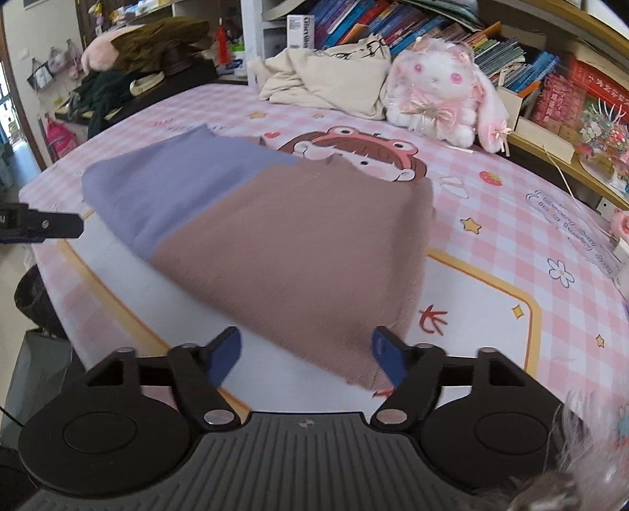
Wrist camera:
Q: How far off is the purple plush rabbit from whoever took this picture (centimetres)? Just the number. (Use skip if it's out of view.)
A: skip
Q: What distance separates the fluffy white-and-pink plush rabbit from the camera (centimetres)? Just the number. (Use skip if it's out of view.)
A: 34.8
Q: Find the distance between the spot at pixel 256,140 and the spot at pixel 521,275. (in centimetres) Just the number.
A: 37.2
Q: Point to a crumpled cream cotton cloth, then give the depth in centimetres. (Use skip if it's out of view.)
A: 326,83, 48.3 centimetres
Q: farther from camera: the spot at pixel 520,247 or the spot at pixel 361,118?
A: spot at pixel 361,118
